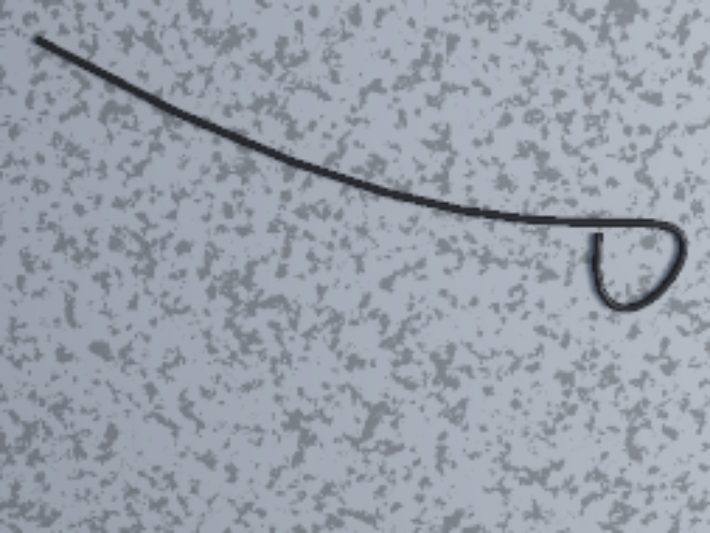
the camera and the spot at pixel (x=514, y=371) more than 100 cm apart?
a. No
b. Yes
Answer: a
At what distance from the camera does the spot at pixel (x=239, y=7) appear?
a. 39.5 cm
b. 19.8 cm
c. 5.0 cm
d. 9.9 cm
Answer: a
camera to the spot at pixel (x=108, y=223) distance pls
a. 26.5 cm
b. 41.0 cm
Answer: b
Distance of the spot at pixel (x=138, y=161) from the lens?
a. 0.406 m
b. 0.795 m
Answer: a
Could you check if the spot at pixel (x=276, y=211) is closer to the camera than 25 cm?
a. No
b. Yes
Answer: a
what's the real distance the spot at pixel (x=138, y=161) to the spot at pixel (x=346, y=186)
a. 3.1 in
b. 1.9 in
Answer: a
